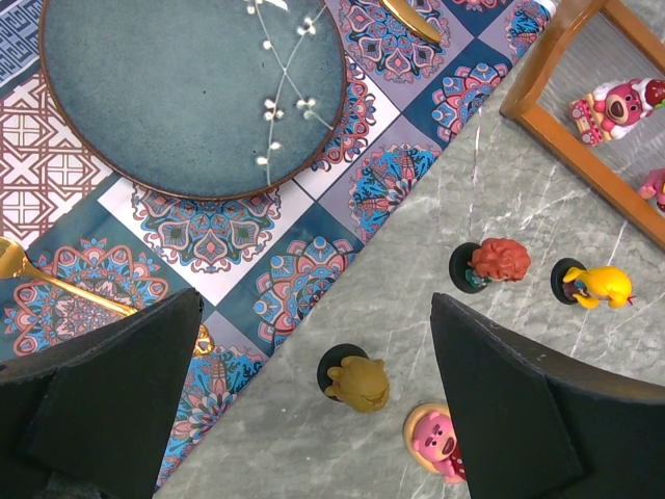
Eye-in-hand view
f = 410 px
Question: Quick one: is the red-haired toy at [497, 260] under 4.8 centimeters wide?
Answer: Yes

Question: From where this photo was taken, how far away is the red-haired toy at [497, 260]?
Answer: It's about 32.6 centimeters away.

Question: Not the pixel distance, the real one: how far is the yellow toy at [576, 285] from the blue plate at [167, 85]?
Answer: The distance is about 39.4 centimeters.

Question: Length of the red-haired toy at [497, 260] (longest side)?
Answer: I'd guess 6.7 centimeters.

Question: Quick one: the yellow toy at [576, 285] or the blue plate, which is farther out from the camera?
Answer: The more distant is the yellow toy.

